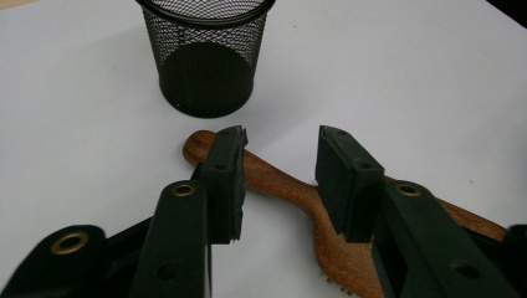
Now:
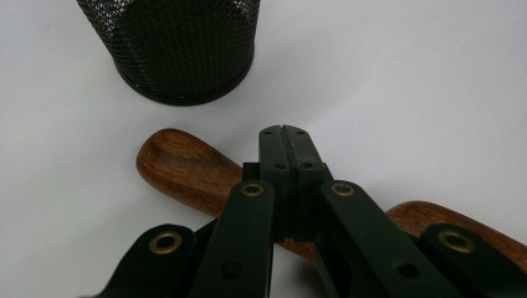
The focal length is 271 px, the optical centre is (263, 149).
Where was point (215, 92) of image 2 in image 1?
[228, 109]
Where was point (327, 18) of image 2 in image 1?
[300, 62]
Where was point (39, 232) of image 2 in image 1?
[120, 195]
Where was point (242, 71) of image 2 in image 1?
[245, 97]
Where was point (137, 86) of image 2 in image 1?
[178, 105]
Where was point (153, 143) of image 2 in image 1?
[194, 138]
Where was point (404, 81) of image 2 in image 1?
[352, 102]
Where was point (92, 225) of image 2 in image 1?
[153, 191]
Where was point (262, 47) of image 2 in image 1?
[258, 81]
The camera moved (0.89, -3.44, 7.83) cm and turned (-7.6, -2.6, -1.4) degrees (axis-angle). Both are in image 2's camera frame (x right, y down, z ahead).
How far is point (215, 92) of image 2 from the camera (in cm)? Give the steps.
Same point in image 1: (228, 109)
Lens distortion: small
With the camera's turn undone = (228, 109) rotated by (7.6, 2.6, 1.4) degrees = (241, 71)
Shift in x = 241 - 215 = 26 px
Pixels from centre = 241 - 263 = -22 px
Depth = (focal length * move right - pixels from centre * move ahead) / shift = (271 * 0.89 - (-22) * 7.83) / 26 = (241.19 - (-172.26)) / 26 = 413.45 / 26 = 15.9 cm
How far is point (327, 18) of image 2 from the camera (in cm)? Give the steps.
Same point in image 1: (300, 62)
Lens distortion: small
With the camera's turn undone = (300, 62) rotated by (7.6, 2.6, 1.4) degrees = (318, 21)
Shift in x = 318 - 327 = -9 px, too small to triangulate
Depth: about 18.7 cm
